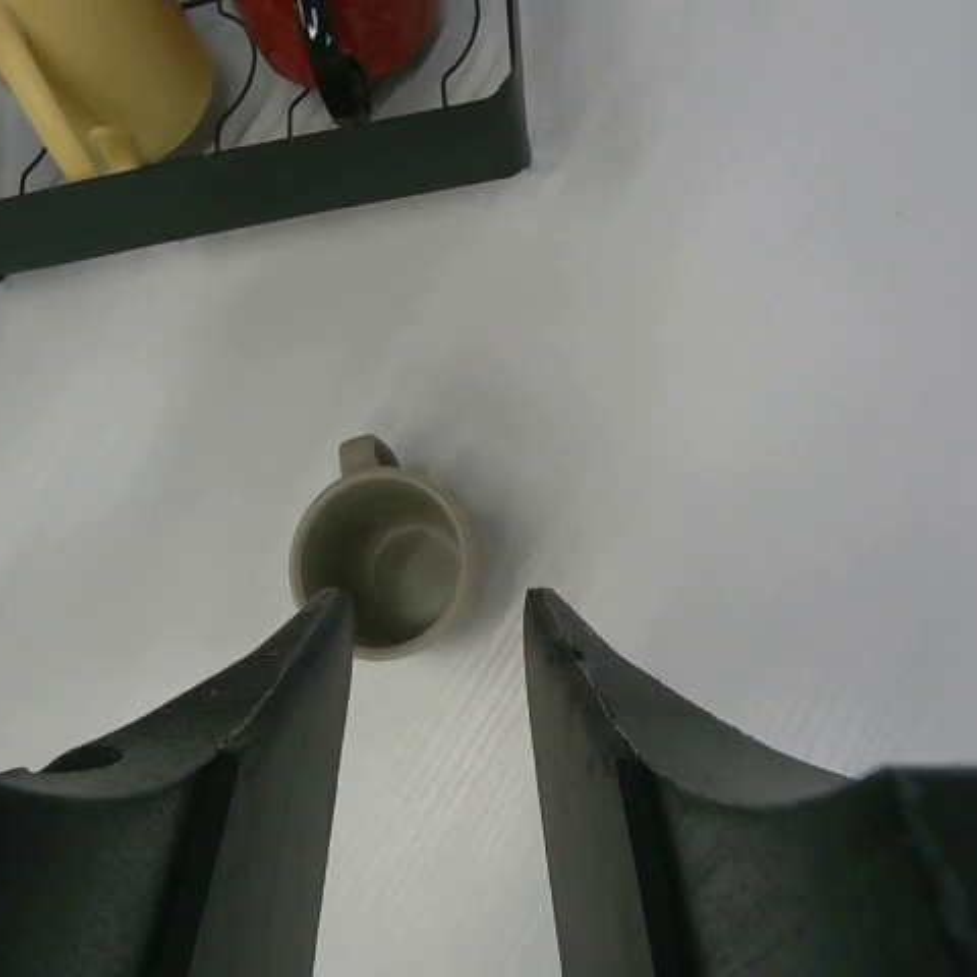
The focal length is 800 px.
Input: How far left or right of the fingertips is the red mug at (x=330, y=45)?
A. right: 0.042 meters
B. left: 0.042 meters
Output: B.
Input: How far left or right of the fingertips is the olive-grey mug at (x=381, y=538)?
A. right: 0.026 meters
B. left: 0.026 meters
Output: B.
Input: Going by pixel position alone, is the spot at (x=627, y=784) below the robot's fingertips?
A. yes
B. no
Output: A.
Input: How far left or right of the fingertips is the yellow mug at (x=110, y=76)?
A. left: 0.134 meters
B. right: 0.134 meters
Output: A.
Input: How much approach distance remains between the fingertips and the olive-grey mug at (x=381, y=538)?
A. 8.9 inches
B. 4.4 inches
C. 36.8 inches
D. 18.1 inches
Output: B.
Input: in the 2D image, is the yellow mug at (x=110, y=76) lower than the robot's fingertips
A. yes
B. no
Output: B.
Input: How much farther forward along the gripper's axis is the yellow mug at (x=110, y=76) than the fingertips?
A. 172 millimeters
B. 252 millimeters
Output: B.
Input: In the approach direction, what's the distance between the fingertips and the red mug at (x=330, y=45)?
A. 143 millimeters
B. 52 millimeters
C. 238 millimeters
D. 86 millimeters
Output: C.
